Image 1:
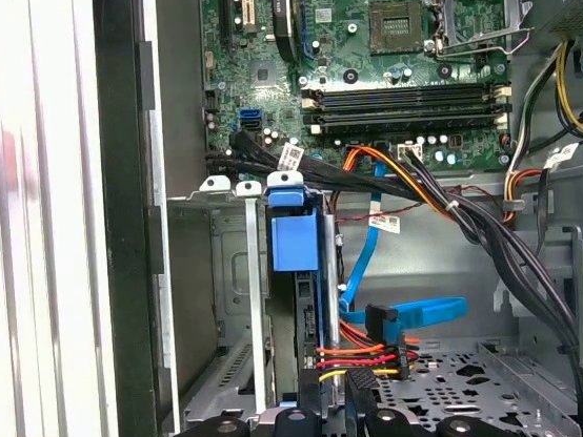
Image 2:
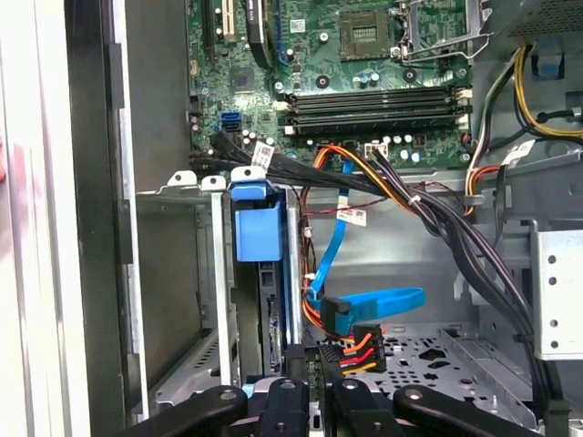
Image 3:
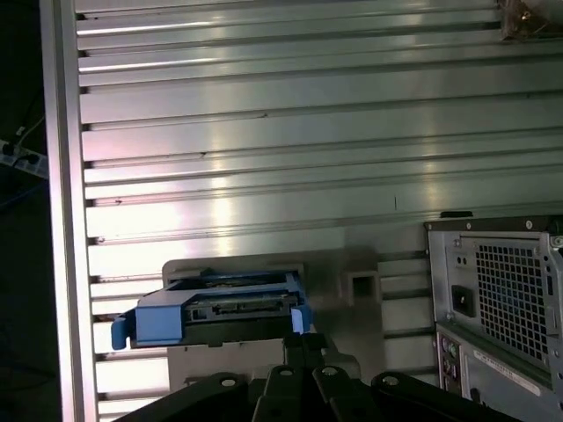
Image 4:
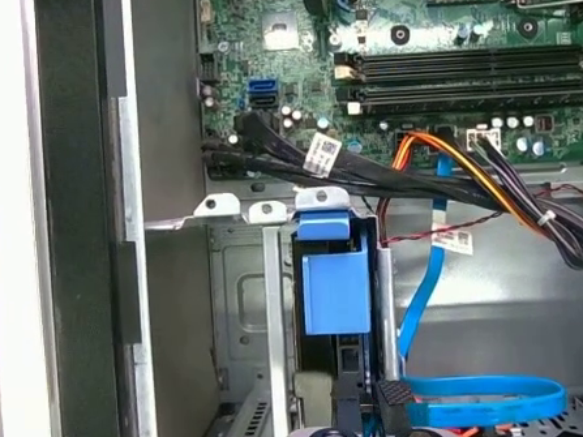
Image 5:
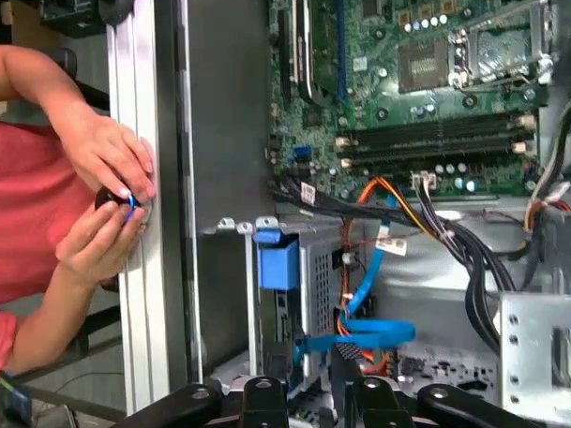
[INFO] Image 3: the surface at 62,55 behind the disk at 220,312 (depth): 0.164 m
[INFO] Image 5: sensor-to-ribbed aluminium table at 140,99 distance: 0.537 m
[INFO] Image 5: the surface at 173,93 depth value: 0.266 m
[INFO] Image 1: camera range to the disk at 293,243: 0.201 m
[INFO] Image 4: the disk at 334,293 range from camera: 0.168 m
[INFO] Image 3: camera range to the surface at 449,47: 0.371 m
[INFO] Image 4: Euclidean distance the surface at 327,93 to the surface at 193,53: 0.080 m
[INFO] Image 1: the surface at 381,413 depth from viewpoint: 0.114 m
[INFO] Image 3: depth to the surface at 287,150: 0.368 m
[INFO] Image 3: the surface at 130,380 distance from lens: 0.355 m
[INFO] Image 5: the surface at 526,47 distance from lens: 0.293 m
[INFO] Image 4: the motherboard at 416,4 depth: 0.298 m
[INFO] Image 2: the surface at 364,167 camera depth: 0.266 m
